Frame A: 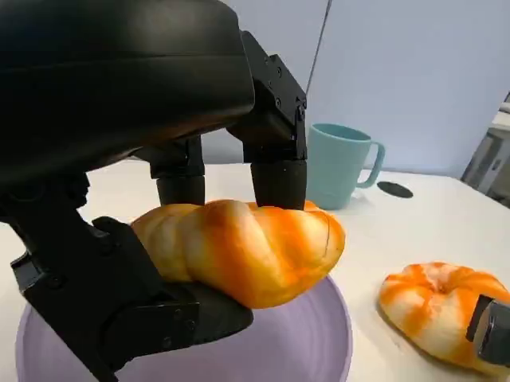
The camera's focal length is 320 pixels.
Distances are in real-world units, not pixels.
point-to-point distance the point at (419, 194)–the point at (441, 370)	0.279 metres
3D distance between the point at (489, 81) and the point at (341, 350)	0.479 metres
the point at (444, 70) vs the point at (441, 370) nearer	the point at (441, 370)
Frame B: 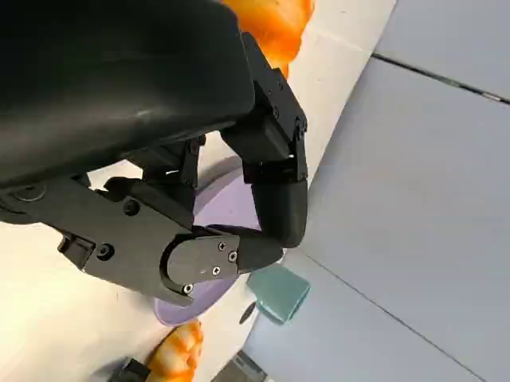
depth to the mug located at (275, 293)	0.498 metres
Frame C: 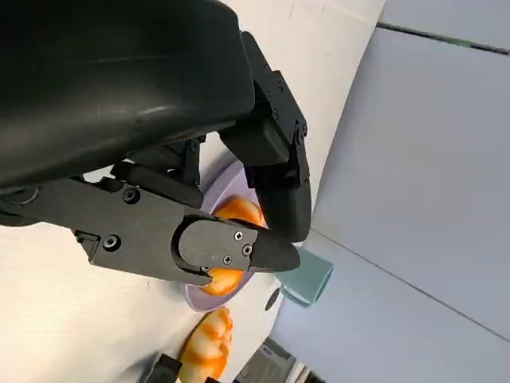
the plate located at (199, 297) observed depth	0.333 metres
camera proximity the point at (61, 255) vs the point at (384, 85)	the point at (61, 255)
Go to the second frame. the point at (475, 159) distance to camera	0.458 metres
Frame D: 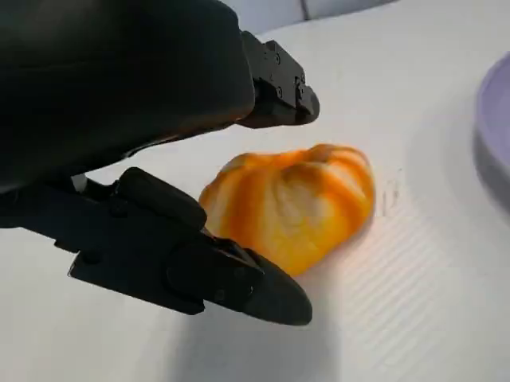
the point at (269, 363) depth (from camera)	0.155 metres
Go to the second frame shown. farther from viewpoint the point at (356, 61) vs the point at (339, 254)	the point at (339, 254)
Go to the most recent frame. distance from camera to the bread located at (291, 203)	0.163 metres
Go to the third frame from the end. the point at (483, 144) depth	0.449 metres
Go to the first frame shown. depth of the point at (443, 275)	0.243 metres
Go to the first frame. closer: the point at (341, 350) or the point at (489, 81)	the point at (341, 350)
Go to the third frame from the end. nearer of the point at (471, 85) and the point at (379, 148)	the point at (471, 85)
